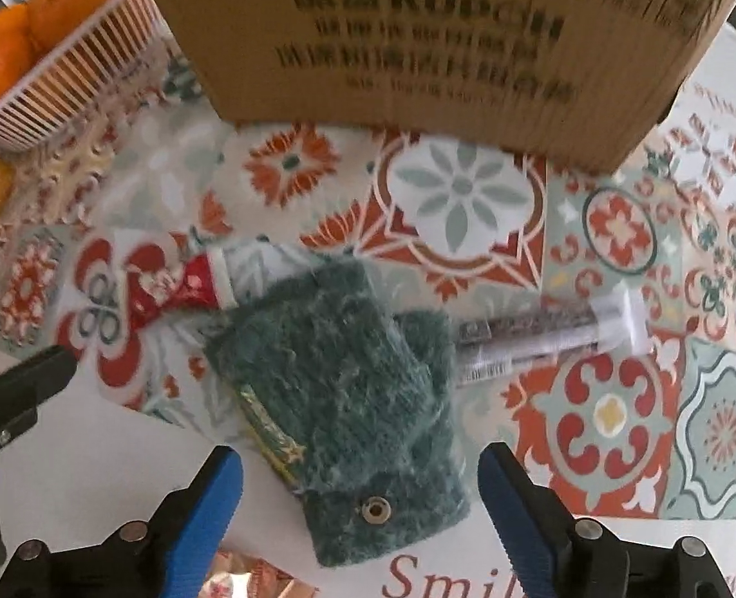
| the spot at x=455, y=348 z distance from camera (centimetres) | 16.0 |
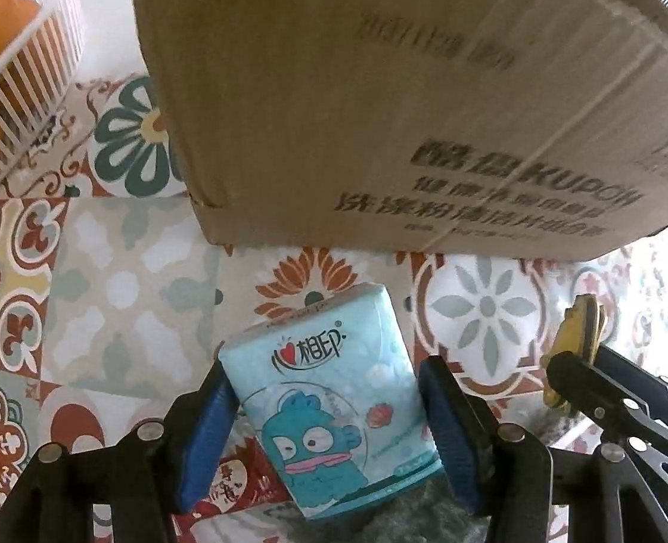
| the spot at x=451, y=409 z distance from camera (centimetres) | 8.8 |
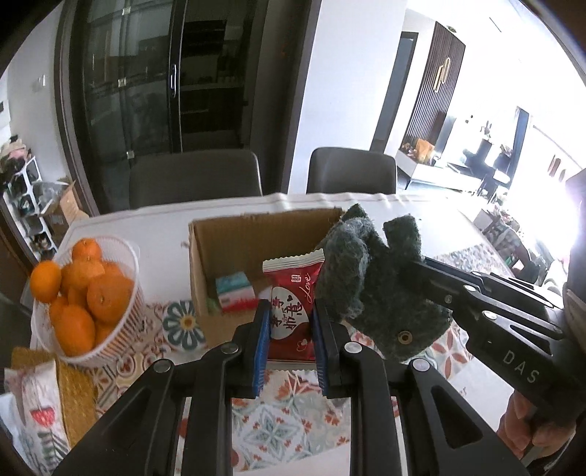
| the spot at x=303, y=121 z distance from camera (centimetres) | 124.1 |
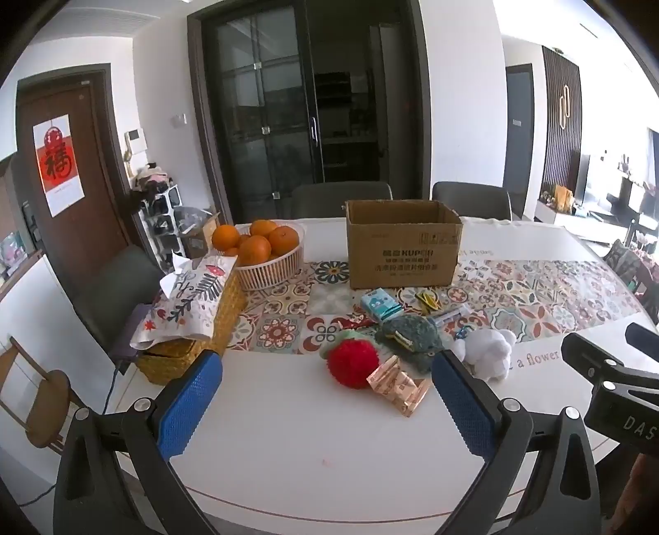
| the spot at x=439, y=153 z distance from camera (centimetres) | 139.5 |
